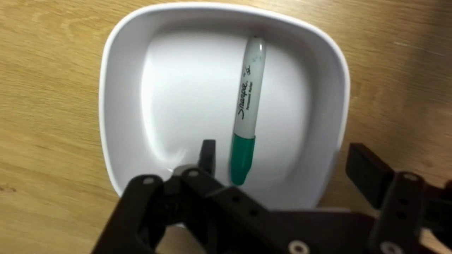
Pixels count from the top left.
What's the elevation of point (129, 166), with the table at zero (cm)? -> 4.1 cm.
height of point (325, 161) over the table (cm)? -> 3.8 cm.
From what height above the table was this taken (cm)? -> 23.8 cm.
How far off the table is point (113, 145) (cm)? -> 5.6 cm.
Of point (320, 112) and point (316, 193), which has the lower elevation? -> Point (320, 112).
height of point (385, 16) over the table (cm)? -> 0.0 cm.
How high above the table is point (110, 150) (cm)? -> 6.2 cm.
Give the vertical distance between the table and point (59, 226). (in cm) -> 0.0 cm.
